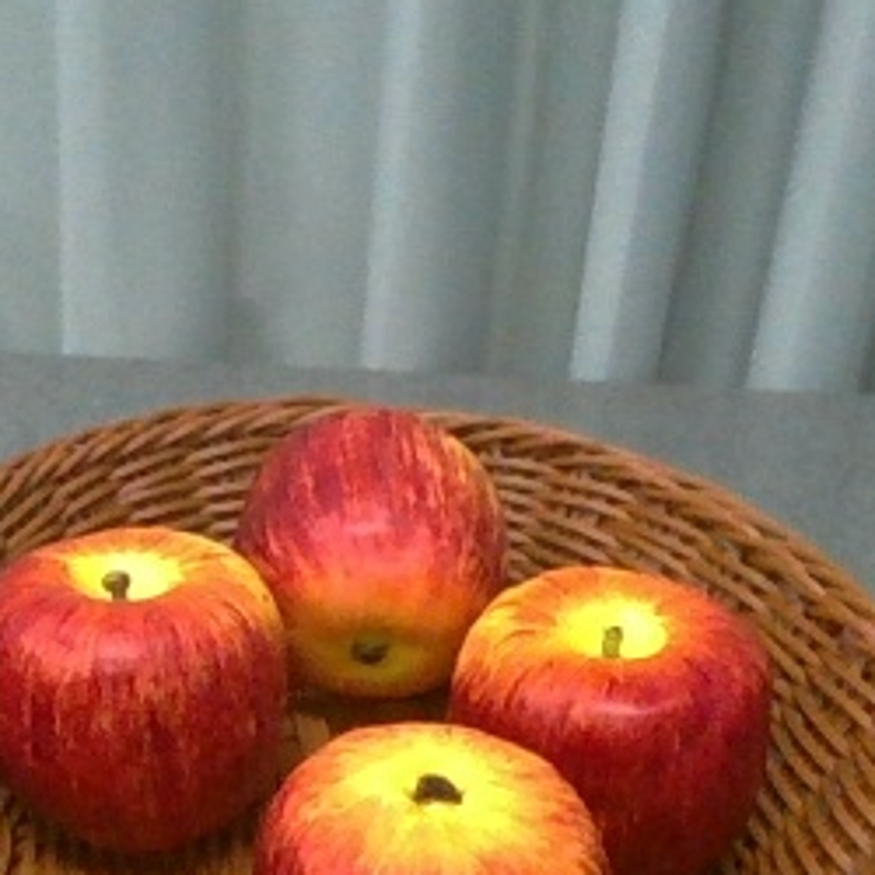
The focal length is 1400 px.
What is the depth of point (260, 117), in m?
0.64
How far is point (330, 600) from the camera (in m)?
0.34
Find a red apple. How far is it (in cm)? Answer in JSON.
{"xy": [631, 680], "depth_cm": 28.0}
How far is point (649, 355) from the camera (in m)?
0.66
